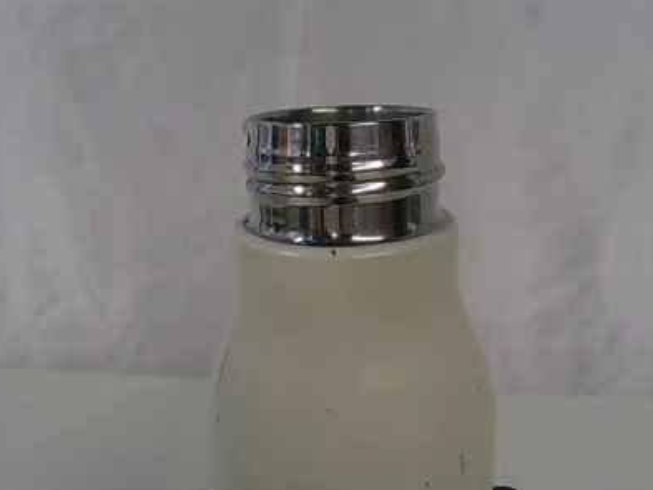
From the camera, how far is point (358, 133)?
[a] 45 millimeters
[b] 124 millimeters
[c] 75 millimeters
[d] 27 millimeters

[b] 124 millimeters

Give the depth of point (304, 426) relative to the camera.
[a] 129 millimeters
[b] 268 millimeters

[a] 129 millimeters

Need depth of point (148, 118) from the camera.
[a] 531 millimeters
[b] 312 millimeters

[a] 531 millimeters

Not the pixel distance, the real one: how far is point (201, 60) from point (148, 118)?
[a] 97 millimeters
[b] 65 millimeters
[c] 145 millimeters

[b] 65 millimeters

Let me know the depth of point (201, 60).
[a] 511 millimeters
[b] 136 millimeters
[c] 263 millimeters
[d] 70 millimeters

[a] 511 millimeters

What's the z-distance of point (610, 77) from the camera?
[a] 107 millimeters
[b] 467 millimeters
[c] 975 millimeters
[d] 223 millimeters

[b] 467 millimeters

